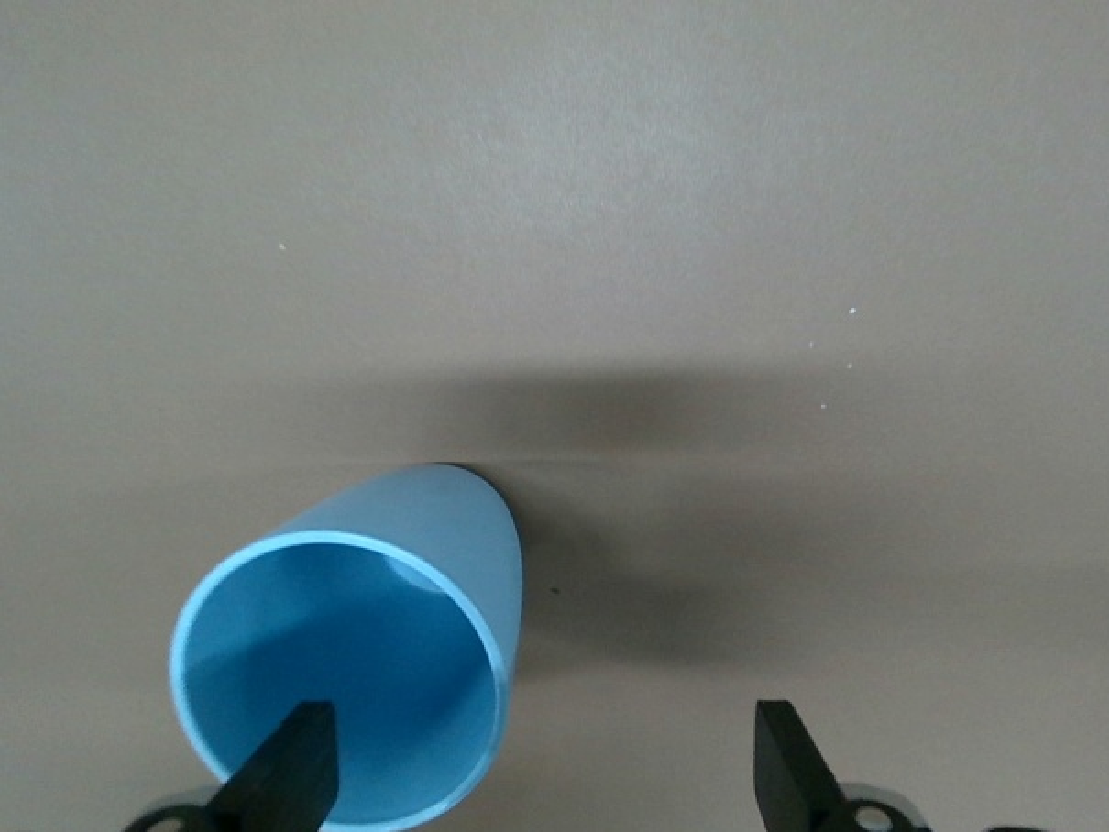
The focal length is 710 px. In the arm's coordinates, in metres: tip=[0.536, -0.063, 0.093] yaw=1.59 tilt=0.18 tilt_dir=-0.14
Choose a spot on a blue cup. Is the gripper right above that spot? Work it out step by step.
Blue cup: at (376, 605)
Spot straight below the gripper: (572, 538)
Gap right in the picture ≈ -0.069 m
Gap up in the picture ≈ -0.016 m
Picture right, in the arm's axes = (cos(yaw), sin(yaw)) = (cos(1.59), sin(1.59)) = (-0.019, 1.000)
Picture up, in the arm's axes = (-sin(yaw), cos(yaw)) = (-1.000, -0.019)
Move = gap right × picture right + gap up × picture up = -0.069 × (-0.019, 1.000) + (-0.016) × (-1.000, -0.019) = (0.017, -0.069) m
Goal = tip + move = (0.536, -0.063) + (0.017, -0.069) = (0.553, -0.132) m
Distance to move = √(0.017² + (-0.069)²) = 0.071 m
Lined up (within 0.02 m)? 0.071 ≥ 0.02, so no
